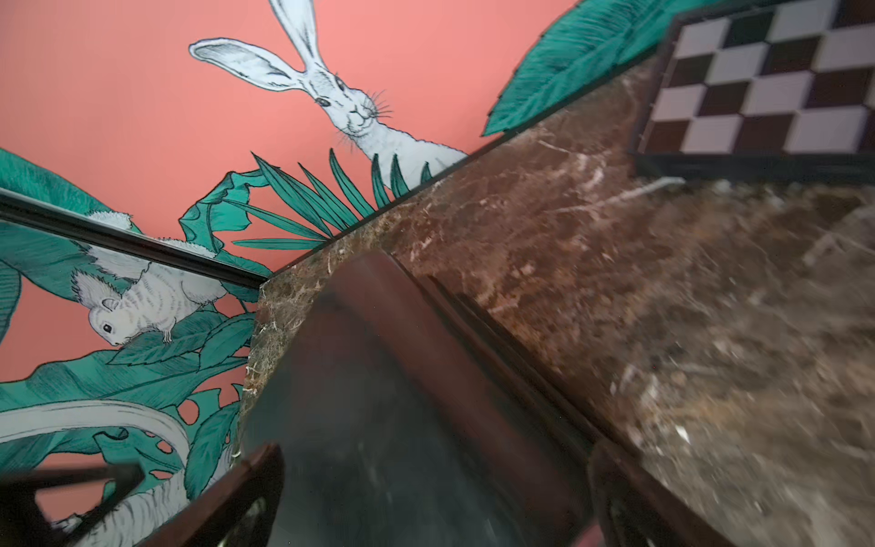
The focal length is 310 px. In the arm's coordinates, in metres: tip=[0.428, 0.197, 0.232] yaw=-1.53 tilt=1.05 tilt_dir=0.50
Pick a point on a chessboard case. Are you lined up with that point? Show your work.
Chessboard case: at (745, 156)
Going straight down, the gripper lands at: (598, 441)
Offset right in the picture ≈ 0.138 m
Offset up in the picture ≈ 0.173 m
Picture right, in the arm's axes = (cos(yaw), sin(yaw)) = (cos(-1.53), sin(-1.53)) = (0.041, -0.999)
Picture up, in the arm's axes = (-sin(yaw), cos(yaw)) = (0.999, 0.041)
Move = offset right × picture right + offset up × picture up = 0.138 × (0.041, -0.999) + 0.173 × (0.999, 0.041) = (0.178, -0.131) m
Goal = tip + move = (0.428, 0.197) + (0.178, -0.131) = (0.606, 0.066) m
Length of the move = √(0.178² + (-0.131)²) = 0.221 m
Lined up (within 0.02 m)? 0.221 ≥ 0.02, so no
